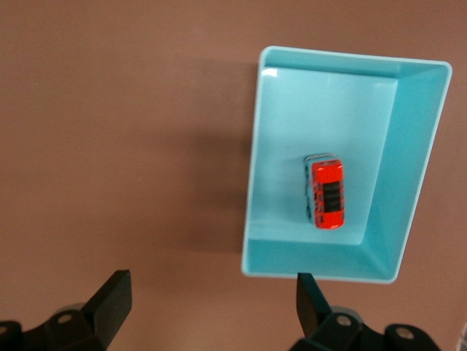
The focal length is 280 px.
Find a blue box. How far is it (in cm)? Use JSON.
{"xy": [368, 110], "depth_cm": 46.2}
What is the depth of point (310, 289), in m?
0.128
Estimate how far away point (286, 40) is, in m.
0.430
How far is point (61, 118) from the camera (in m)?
0.457
